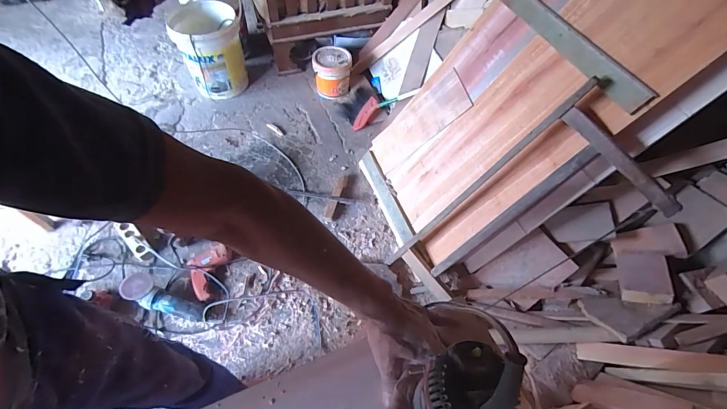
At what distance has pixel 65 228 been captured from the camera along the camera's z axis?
1332 mm

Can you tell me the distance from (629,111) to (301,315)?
1139 millimetres

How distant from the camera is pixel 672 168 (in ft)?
3.57

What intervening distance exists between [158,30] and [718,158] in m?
2.65

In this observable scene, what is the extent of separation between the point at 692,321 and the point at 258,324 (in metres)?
1.36

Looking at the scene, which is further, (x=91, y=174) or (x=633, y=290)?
(x=633, y=290)

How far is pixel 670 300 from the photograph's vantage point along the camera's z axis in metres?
1.05

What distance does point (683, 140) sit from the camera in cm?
150.5

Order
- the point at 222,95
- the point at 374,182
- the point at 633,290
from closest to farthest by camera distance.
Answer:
the point at 633,290
the point at 374,182
the point at 222,95

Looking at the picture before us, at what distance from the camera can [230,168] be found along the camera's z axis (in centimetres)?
33.7

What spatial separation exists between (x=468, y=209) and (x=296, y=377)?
2.820ft

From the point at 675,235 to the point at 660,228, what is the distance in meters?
0.04

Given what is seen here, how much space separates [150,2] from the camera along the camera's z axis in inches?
84.39

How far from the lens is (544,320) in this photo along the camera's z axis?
1.17 m

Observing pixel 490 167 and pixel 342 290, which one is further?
pixel 490 167

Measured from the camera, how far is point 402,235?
1.33 meters

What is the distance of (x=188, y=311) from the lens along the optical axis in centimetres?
115.5

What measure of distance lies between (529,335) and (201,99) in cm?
182.4

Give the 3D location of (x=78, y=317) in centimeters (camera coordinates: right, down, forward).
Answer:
(-42.8, 17.1, 51.8)

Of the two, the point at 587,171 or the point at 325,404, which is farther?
the point at 587,171

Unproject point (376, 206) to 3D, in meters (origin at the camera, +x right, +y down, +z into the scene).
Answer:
(0.057, 0.010, 1.488)

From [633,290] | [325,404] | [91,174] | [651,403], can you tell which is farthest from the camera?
[633,290]

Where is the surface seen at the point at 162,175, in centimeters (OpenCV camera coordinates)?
(-16.2, -2.4, 27.8)
